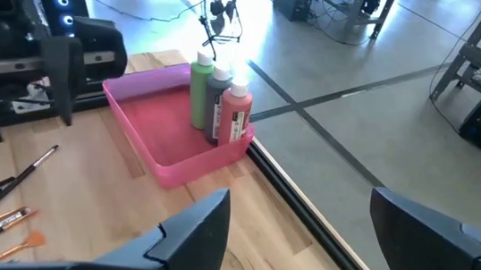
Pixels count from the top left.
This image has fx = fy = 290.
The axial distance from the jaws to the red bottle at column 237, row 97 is 37.1 cm.
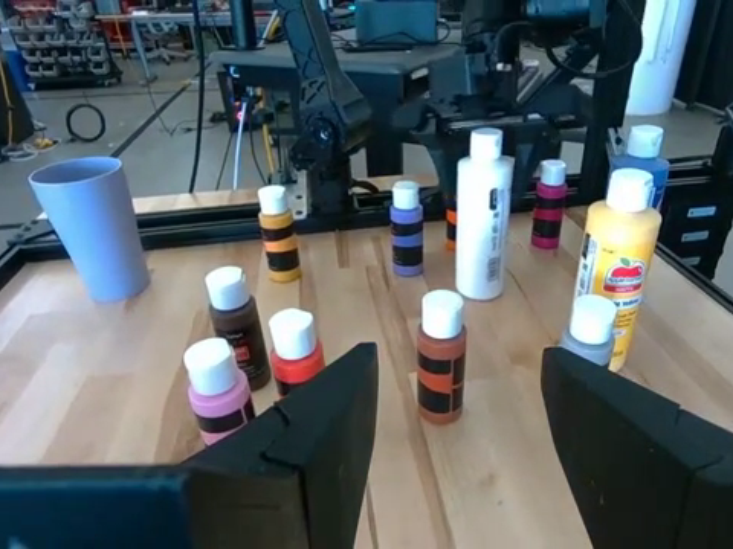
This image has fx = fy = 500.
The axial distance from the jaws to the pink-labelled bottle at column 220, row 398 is 14.4 cm.
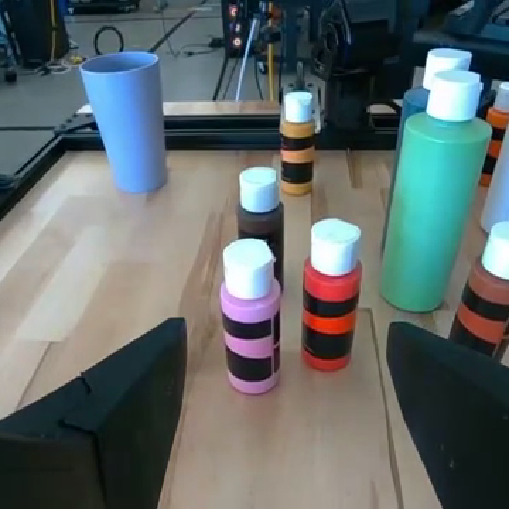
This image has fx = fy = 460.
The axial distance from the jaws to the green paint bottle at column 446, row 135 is 17.1 cm.
